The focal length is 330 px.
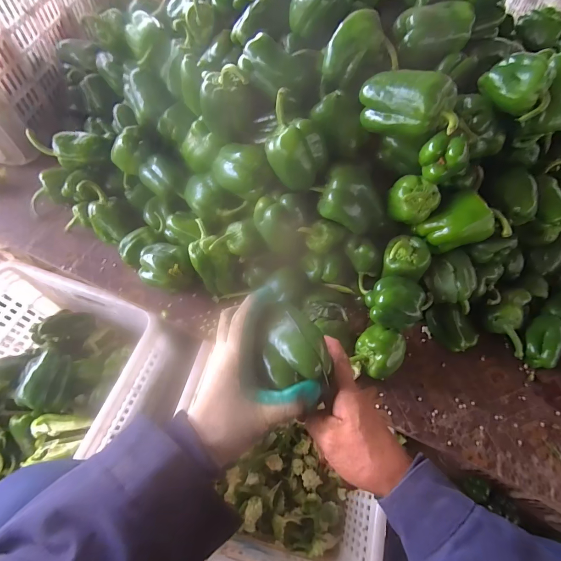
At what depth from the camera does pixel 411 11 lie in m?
0.46

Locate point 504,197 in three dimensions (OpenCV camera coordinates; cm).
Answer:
(33.7, -12.3, 49.4)

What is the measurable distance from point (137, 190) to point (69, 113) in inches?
11.51

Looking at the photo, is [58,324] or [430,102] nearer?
[430,102]

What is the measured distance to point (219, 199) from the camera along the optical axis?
515 mm

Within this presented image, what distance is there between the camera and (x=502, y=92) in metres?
0.44

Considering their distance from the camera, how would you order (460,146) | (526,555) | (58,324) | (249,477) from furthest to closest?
(58,324) > (249,477) > (460,146) > (526,555)

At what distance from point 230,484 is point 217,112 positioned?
668 millimetres

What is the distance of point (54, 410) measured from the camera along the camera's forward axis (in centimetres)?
62.6

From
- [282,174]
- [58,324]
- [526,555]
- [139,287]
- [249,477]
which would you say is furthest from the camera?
[58,324]

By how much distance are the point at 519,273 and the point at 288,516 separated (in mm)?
630

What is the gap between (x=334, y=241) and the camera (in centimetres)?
48.3

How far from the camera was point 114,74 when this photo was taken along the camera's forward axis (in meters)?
0.68

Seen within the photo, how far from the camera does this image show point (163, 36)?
1.870 ft

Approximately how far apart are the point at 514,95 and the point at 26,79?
84.4 cm

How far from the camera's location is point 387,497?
0.855ft

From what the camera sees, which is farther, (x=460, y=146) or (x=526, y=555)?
(x=460, y=146)

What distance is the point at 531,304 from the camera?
1.773 feet

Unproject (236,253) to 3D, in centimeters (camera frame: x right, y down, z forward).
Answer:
(-6.8, -4.0, 50.8)

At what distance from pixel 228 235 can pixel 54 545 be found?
0.38 meters

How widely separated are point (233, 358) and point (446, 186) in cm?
38.6

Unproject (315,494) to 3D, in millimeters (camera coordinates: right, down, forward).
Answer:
(73, 450, 667)

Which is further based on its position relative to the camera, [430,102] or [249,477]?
[249,477]
